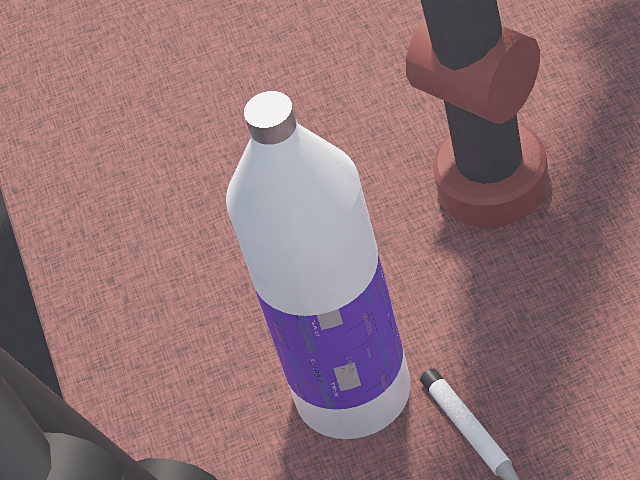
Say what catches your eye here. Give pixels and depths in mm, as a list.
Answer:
- bottle (317, 273): 1169 mm

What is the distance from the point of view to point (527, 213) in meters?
1.413

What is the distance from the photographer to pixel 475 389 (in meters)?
1.328

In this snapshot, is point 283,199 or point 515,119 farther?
point 515,119

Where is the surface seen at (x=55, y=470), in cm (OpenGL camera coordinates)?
(-13.8, -12.0, -94.2)

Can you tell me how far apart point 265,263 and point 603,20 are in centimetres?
50.2

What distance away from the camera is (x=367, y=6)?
62.92 inches

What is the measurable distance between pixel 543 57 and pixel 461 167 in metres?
0.172

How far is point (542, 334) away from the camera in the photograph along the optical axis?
134.8 cm

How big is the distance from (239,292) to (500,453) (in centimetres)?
26.6

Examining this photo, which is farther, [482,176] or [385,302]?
[482,176]

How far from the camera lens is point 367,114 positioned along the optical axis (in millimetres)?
1518

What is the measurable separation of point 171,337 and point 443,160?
25.5 centimetres

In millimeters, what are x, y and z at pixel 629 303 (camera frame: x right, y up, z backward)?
(231, -47, -1351)

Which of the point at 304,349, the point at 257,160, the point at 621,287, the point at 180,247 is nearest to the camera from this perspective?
the point at 257,160

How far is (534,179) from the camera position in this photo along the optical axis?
4.587 feet

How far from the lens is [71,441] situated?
0.954 metres

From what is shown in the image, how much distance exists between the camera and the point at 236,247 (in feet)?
4.770
